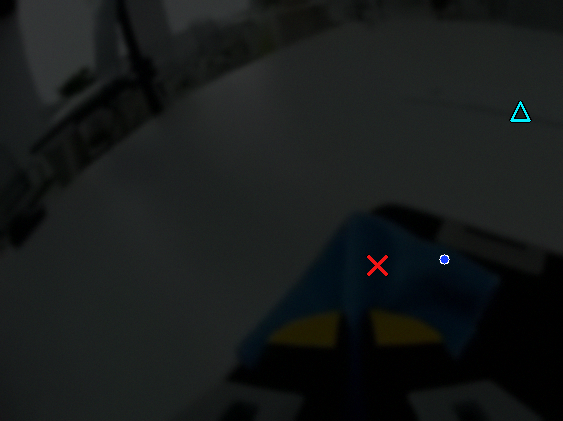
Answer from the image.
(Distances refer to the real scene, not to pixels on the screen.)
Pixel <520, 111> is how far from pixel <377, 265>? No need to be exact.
25 cm
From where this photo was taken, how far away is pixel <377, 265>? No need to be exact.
12 cm
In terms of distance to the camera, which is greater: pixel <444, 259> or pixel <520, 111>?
pixel <520, 111>
